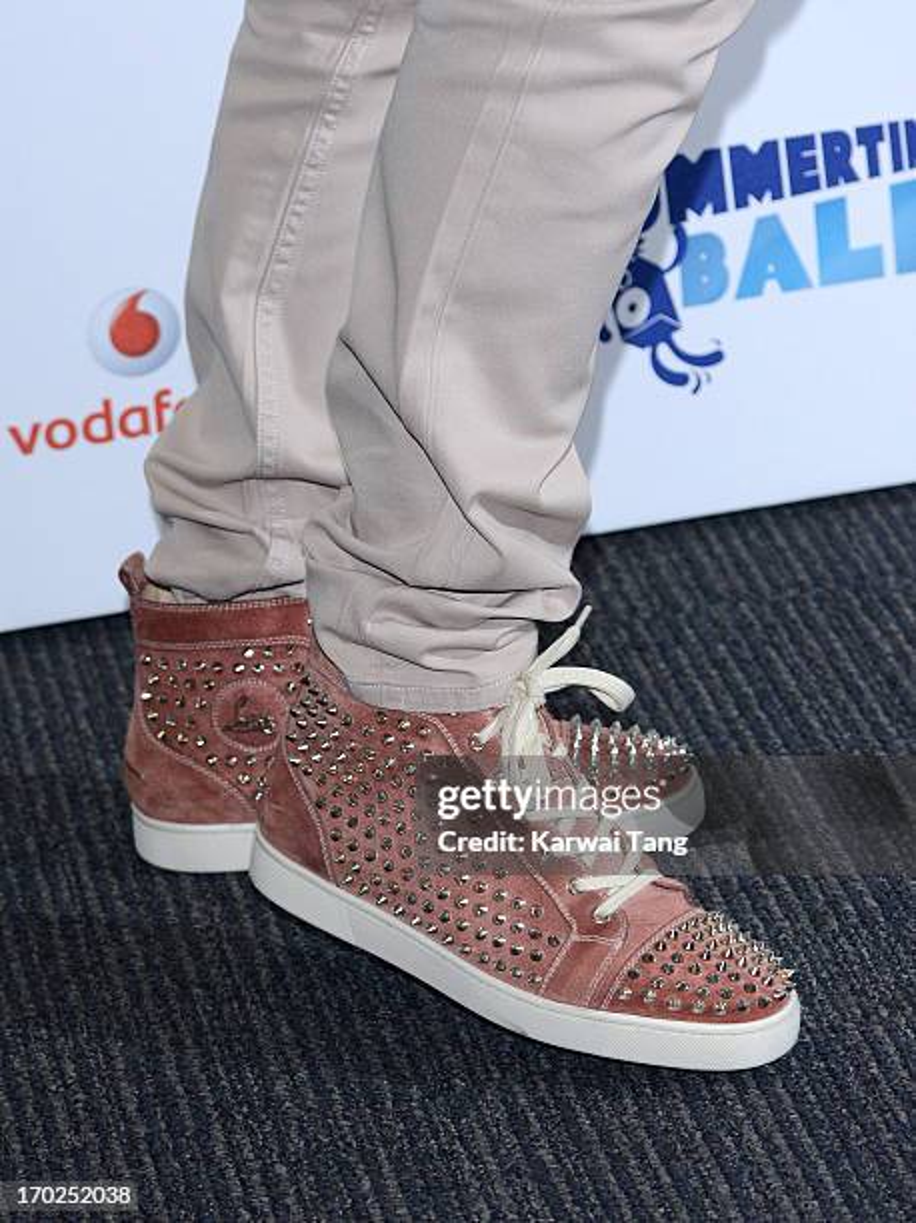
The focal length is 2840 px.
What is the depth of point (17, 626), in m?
1.781
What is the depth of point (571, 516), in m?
1.359
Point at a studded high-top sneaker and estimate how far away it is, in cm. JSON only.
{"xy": [511, 902], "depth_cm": 140.2}
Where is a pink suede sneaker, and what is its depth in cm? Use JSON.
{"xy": [241, 722], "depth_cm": 148.3}
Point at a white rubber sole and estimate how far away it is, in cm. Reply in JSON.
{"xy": [519, 1002], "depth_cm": 140.5}
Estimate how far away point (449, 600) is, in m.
1.362
